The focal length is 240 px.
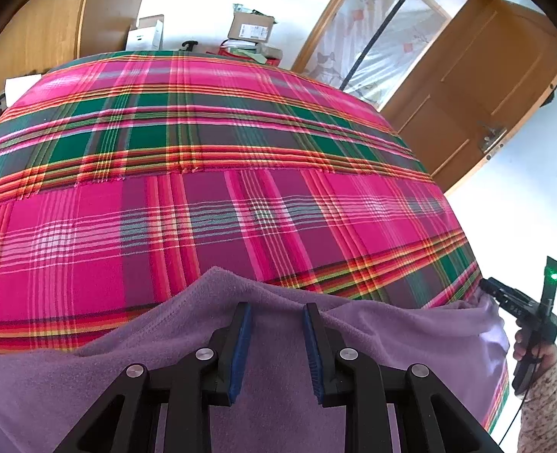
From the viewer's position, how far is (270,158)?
0.216 m

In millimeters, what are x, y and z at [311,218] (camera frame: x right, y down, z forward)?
(27, -6, 191)

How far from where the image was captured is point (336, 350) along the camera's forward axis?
0.079 metres

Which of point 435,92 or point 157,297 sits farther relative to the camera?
point 435,92

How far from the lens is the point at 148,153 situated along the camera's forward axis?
165 millimetres

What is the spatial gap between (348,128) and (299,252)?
270mm

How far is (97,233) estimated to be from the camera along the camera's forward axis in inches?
4.57

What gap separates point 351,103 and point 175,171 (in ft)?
1.454

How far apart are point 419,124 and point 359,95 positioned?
0.575 m

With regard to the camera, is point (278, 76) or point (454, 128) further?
point (454, 128)

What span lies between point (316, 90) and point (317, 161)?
0.265 m

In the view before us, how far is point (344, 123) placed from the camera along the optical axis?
1.155 ft

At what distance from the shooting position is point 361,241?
0.660 ft

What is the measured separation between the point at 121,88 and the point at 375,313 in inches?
13.99

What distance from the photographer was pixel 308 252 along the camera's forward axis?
171 millimetres

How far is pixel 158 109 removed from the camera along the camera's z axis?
0.661ft

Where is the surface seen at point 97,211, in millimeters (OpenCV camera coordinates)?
(-120, -13, 123)

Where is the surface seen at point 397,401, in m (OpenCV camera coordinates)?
(0.042, 0.060, 0.057)

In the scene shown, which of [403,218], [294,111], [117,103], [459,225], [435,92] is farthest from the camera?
[435,92]

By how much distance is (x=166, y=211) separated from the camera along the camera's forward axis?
0.145m

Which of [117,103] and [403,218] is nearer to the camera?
[117,103]

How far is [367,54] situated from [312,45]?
1.704ft

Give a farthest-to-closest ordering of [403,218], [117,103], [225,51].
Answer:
[225,51] > [403,218] > [117,103]
